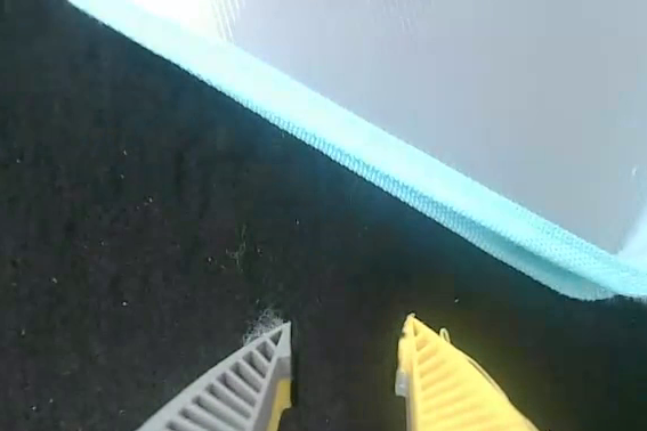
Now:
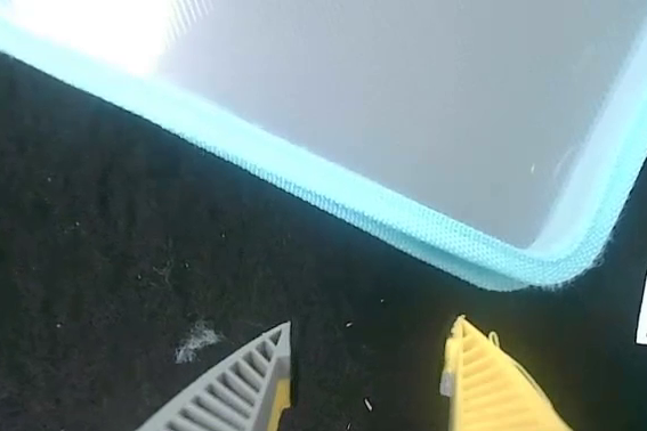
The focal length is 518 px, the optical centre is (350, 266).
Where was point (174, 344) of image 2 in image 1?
[240, 331]
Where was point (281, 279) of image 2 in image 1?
[354, 272]
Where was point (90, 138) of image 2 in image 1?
[169, 115]
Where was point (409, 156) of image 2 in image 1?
[495, 153]
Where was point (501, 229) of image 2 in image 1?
[587, 235]
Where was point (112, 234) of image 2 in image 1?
[185, 214]
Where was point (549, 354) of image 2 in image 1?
[629, 369]
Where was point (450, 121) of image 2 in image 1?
[540, 119]
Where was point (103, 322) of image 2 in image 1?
[170, 303]
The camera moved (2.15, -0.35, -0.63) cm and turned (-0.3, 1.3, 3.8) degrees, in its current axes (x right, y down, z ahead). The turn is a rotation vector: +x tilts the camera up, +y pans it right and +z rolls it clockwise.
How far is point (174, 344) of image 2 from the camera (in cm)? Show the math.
In image 1: (240, 331)
Lens distortion: small
Corrected for the turn = (240, 331) rotated by (0.3, -1.3, -3.8) degrees = (232, 336)
Shift in x = 232 - 174 = 58 px
Pixels from centre = 232 - 350 = -118 px
Depth = (focal length · move right - pixels from centre · move ahead) / shift = (518 · 2.15 - (-118) · (-0.63)) / 58 = (1113.7 - 74.34) / 58 = 1039.36 / 58 = 17.9 cm
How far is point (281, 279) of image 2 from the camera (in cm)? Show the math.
In image 1: (354, 272)
Lens distortion: small
Corrected for the turn = (354, 272) rotated by (0.3, -1.3, -3.8) degrees = (343, 269)
Shift in x = 343 - 281 = 62 px
Pixels from centre = 343 - 350 = -7 px
Depth = (focal length · move right - pixels from centre · move ahead) / shift = (518 · 2.15 - (-7) · (-0.63)) / 62 = (1113.7 - 4.41) / 62 = 1109.29 / 62 = 17.9 cm
